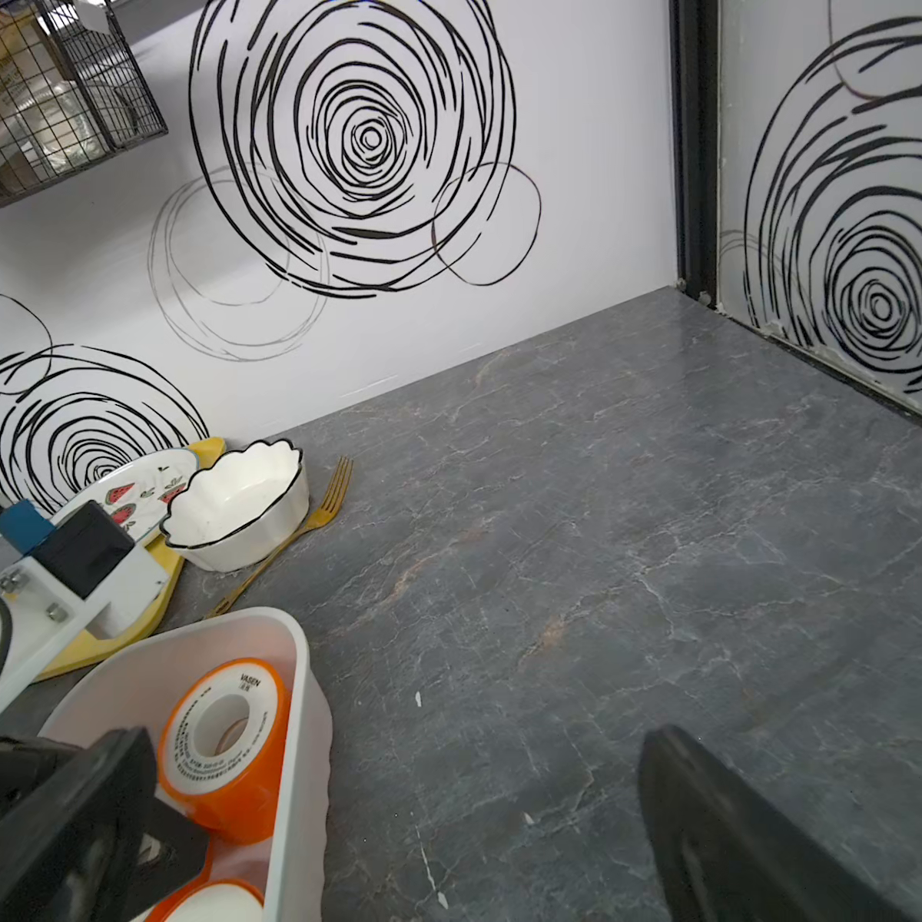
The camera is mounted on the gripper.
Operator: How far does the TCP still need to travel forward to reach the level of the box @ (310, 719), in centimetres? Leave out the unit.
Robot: 10.8
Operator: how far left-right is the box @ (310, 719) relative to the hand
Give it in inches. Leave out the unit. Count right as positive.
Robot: -1.7
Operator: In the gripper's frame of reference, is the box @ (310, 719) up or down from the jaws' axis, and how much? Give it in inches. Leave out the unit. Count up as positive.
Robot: -5.1
